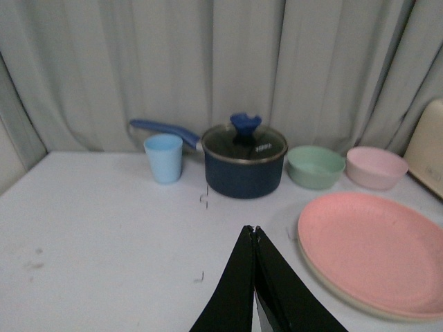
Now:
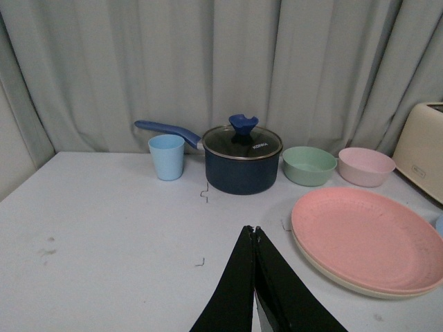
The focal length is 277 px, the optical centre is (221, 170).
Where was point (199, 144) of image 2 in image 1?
[198, 145]
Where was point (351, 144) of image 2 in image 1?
[360, 143]
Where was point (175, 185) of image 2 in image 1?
[173, 188]
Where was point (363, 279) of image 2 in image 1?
[377, 298]
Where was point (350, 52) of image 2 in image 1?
[361, 45]
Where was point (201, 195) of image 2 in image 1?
[201, 200]
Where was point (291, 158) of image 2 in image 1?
[296, 159]
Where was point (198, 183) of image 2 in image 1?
[197, 186]
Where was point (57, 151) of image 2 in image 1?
[48, 150]
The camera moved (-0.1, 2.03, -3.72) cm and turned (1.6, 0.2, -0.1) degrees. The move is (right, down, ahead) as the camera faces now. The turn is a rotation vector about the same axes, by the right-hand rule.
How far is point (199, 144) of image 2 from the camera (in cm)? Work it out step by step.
In image 1: (198, 145)
Lens distortion: small
With the camera's turn undone = (198, 145) rotated by (-1.6, -0.2, 0.1) degrees = (197, 153)
Shift in y = 153 - 144 = 9 px, too small to triangulate
Depth by eye ≈ 60.1 cm
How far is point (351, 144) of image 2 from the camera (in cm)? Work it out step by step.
In image 1: (360, 143)
Lens distortion: small
With the camera's turn undone = (360, 143) rotated by (-1.6, -0.2, 0.1) degrees = (359, 151)
Shift in x = 359 - 351 = 8 px, too small to triangulate
Depth by eye ≈ 68.9 cm
